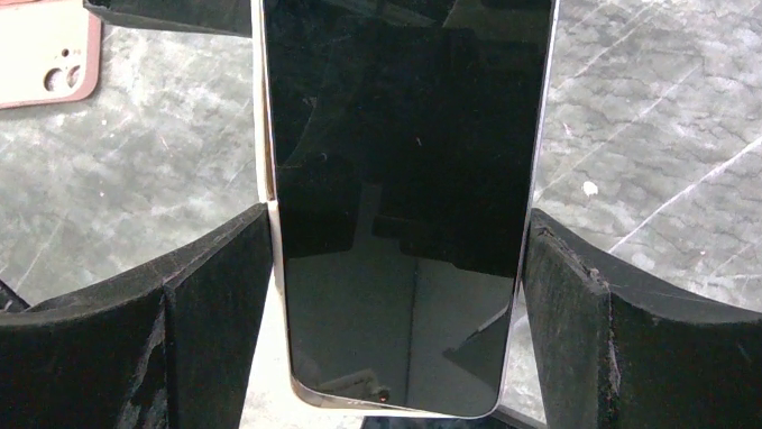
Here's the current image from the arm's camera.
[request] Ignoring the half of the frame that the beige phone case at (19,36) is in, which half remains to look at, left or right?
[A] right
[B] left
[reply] A
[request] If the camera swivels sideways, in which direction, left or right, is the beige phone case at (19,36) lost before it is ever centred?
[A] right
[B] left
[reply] A
